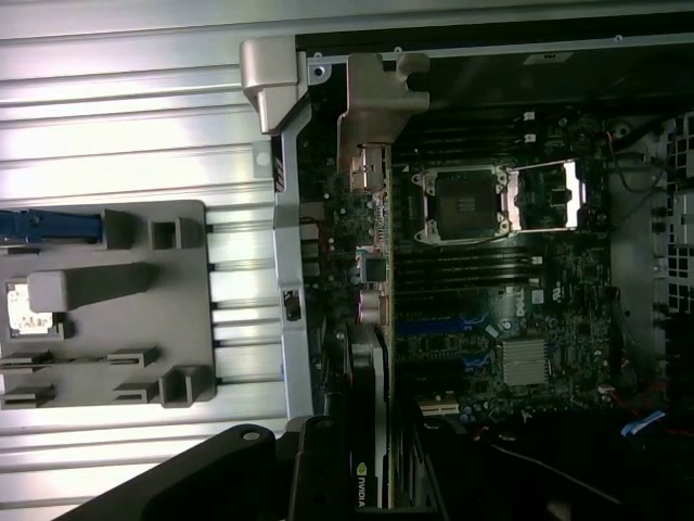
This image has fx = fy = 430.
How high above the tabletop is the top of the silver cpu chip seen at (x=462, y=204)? Its top is 0.7 in up.
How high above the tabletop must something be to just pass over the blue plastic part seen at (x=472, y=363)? Its top is 0.9 in up.
